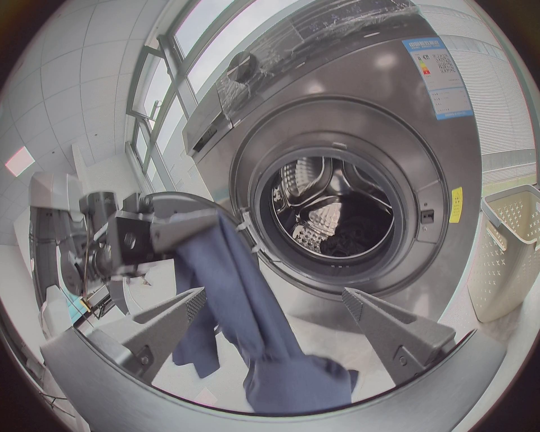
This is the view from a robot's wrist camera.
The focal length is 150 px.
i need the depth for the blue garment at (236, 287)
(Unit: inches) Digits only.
4.6
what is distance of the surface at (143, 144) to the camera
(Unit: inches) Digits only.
87.1
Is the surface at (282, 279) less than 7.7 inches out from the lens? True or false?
False
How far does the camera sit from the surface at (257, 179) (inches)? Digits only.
11.9
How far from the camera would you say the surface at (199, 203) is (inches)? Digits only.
12.8
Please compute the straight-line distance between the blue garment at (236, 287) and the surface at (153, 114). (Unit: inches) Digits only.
109.7
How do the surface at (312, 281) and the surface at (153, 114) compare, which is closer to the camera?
surface at (312, 281)
